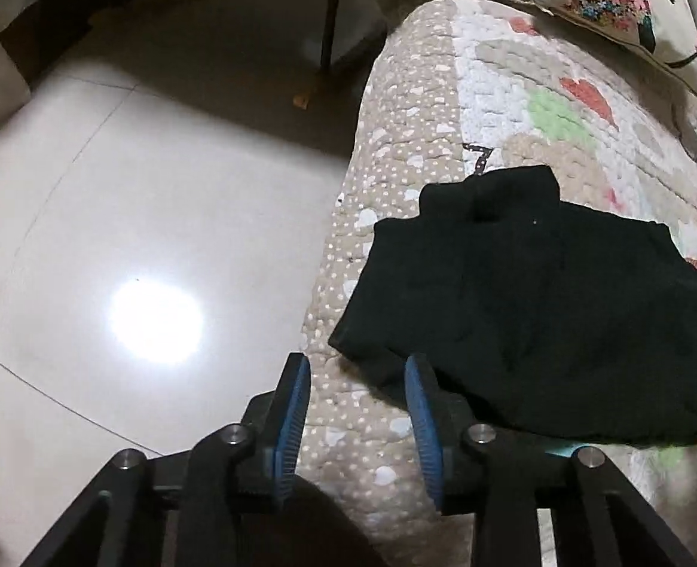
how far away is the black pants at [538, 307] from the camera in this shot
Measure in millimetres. 200 millimetres
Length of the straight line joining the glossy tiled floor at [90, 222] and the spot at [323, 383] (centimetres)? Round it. 53 centimetres
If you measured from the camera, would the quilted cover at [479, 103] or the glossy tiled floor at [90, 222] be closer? the quilted cover
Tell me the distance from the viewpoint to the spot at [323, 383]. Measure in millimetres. 218 millimetres
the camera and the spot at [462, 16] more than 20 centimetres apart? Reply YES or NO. YES
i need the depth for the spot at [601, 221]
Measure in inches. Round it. 10 inches
